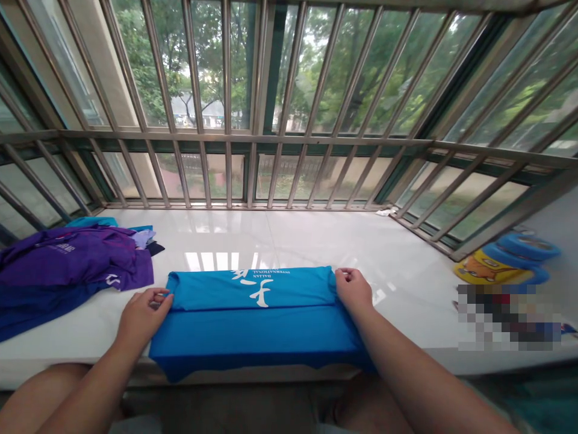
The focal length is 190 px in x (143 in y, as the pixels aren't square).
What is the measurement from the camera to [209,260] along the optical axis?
1.216 meters

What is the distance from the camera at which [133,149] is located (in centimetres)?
64.5

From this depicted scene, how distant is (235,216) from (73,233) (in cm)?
63.6

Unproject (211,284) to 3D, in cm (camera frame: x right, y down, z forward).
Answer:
(-21.6, 25.1, 49.9)

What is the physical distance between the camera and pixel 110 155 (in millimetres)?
1616

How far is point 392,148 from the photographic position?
35.32 inches

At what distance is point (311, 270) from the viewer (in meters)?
0.628

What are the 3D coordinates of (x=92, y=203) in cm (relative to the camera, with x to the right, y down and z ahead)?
(-91.3, -7.9, 69.2)

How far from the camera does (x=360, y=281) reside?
545 mm

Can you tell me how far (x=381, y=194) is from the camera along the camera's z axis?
1.152 metres

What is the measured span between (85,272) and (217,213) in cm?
58.3

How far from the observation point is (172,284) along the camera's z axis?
47.8cm

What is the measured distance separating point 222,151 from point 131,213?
23.74 inches

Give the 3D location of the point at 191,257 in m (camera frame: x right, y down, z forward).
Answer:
(-0.649, 0.355, 1.146)

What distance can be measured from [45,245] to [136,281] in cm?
26.8

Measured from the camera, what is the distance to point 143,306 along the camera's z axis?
0.351m
